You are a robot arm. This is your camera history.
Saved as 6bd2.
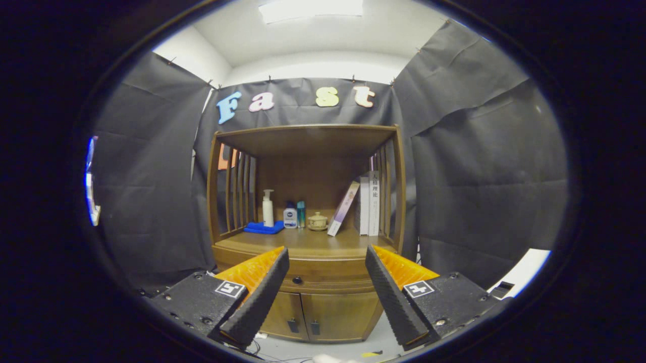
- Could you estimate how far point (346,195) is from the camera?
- Maybe 0.60 metres.
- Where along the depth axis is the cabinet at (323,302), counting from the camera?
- It's 0.36 metres away.
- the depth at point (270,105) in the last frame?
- Depth: 1.23 metres.
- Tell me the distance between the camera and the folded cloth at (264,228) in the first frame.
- I'd say 0.61 metres.
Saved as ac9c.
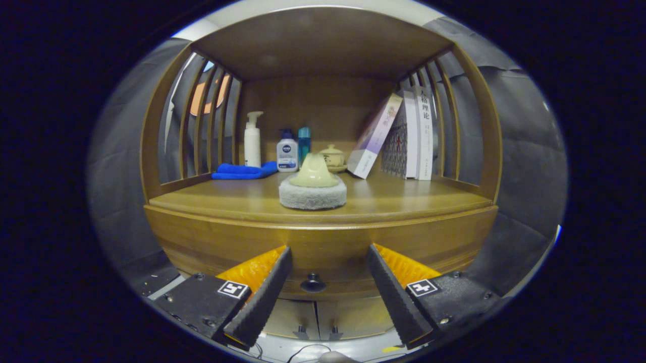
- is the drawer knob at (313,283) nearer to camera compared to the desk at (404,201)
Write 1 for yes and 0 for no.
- 1
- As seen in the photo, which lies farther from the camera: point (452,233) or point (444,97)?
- I'd go with point (444,97).
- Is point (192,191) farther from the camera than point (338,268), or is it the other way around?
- Point (192,191) is more distant.
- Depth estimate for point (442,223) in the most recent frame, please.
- Point (442,223) in the most recent frame sits about 0.15 metres away.
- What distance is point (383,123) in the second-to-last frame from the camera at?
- About 1.27 metres.
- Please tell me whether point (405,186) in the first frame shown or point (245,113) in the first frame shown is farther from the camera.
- Point (245,113) in the first frame shown is farther.
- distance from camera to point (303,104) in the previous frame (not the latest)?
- Depth: 1.25 metres.
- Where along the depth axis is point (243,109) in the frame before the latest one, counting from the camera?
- Maybe 1.20 metres.
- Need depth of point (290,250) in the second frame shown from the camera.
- Roughly 0.14 metres from the viewpoint.
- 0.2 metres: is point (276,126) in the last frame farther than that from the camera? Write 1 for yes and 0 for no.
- 1
